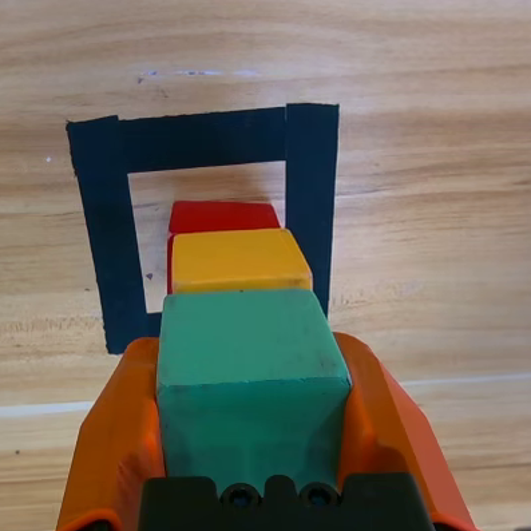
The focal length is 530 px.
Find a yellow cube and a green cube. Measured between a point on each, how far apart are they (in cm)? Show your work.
Yellow cube: pixel (240, 261), depth ≈ 15.2 cm
Green cube: pixel (248, 389), depth ≈ 10.9 cm
Difference in the image plane ≈ 3.2 cm
Depth difference = 15.2 - 10.9 = 4.3 cm
Straight-line distance = √(difference in the image plane² + depth difference²) = √(3.2² + 4.3²) = 5.4 cm
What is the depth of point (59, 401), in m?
0.260
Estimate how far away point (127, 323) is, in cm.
23.9
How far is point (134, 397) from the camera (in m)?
0.112
